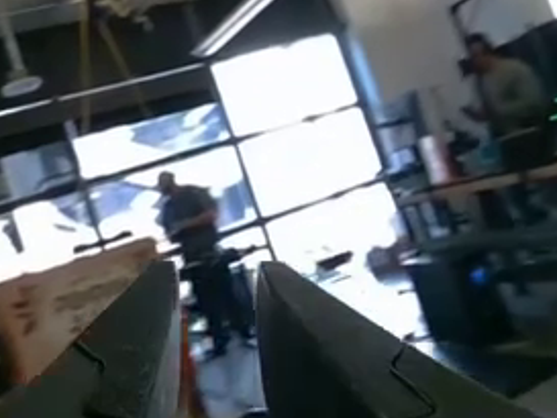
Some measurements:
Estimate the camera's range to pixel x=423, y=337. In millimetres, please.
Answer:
Roughly 4141 mm.
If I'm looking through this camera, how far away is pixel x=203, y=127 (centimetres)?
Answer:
The camera is 500.8 cm from pixel x=203, y=127.
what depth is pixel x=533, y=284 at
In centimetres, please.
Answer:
It's 422.9 cm away.
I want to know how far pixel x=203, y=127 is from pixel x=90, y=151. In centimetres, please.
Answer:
88.3 cm or so.
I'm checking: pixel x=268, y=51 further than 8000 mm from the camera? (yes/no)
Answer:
No
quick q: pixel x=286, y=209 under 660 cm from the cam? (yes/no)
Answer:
Yes
